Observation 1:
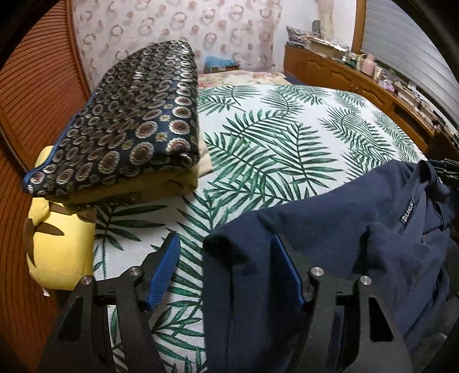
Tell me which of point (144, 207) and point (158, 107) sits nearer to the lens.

point (158, 107)

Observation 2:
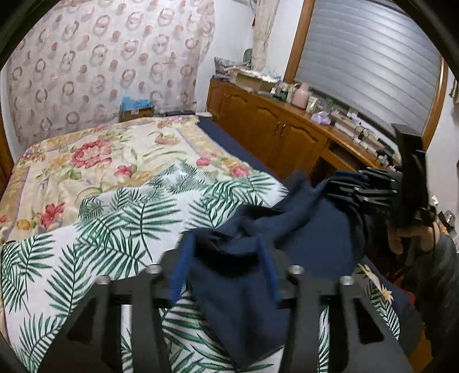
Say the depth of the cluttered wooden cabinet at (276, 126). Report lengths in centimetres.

133.5 cm

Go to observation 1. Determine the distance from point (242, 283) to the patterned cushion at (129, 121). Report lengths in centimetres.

14.8 cm

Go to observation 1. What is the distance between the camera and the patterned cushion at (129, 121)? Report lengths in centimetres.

12.2 cm

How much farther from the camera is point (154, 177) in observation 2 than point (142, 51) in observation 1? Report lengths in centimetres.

46.3 cm

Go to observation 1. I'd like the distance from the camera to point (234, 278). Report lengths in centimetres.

10.7 cm

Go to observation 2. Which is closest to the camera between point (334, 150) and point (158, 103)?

point (334, 150)

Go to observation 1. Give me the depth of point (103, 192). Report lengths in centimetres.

11.4 cm

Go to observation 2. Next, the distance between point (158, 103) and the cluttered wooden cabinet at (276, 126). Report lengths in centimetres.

121.5 cm

